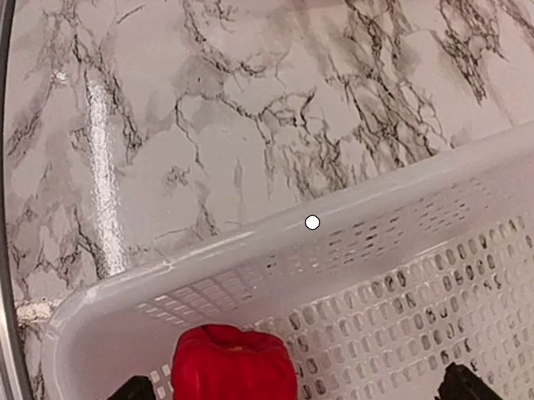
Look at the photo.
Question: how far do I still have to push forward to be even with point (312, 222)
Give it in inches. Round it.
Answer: 3 inches

